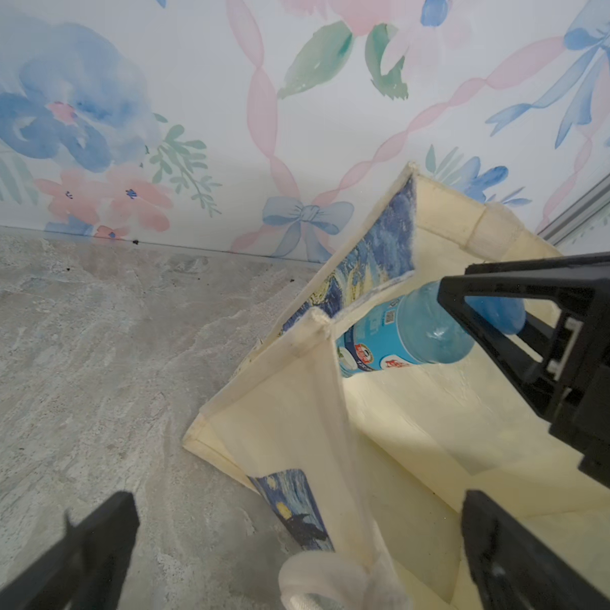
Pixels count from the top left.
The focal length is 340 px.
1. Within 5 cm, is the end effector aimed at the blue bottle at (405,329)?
Nope.
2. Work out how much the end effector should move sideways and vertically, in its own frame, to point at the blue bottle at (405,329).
You'd move 6.8 cm right and 2.3 cm down.
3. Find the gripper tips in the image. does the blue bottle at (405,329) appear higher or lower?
The blue bottle at (405,329) is higher in the image.
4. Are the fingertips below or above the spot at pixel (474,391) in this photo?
In the photo, the fingertips are below the spot at pixel (474,391).
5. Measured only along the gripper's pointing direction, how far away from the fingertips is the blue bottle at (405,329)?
Still 13.1 cm.
